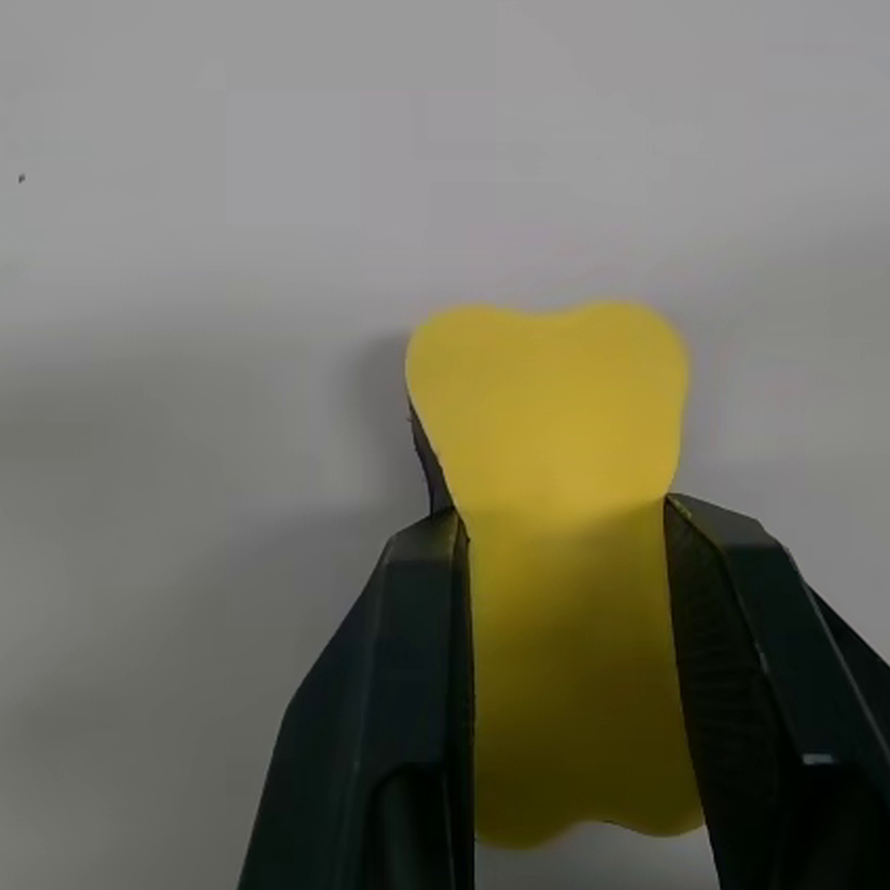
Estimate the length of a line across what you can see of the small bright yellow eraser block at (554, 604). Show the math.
Physical size ≈ 6.2 cm
Endpoints: (545, 311), (562, 831)
Apparent size = √((562 − 545)² + (831 − 311)²) = 520 px
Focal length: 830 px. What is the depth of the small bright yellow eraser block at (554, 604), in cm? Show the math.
Distance = focal length × physical size ÷ apparent size = 830 × 6.2 ÷ 520 = 9.9 cm
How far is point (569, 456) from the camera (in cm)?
9.9
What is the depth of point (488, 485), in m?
0.10
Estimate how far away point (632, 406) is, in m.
0.10
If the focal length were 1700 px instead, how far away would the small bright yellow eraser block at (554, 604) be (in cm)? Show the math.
Distance = focal length × physical size ÷ apparent size = 1700 × 6.2 ÷ 520 = 20.3 cm
